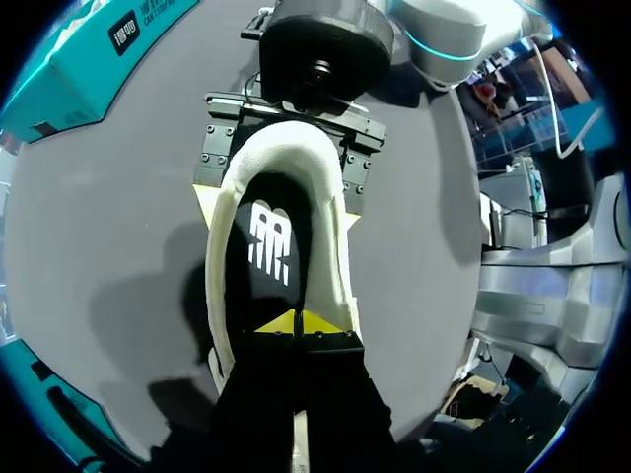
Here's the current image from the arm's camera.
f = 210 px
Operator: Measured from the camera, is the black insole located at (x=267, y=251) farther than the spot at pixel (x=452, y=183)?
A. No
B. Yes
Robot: A
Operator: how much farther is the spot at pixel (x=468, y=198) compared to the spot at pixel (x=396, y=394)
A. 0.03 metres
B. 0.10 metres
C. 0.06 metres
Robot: C
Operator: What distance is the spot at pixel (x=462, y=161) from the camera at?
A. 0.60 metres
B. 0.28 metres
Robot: B
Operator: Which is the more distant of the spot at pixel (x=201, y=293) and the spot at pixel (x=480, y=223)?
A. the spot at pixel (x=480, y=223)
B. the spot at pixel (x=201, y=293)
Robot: A
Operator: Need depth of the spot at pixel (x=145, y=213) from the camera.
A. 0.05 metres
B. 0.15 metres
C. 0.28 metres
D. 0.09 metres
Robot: B
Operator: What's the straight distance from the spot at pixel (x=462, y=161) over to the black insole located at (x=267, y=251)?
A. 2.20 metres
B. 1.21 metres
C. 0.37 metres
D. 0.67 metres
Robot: C
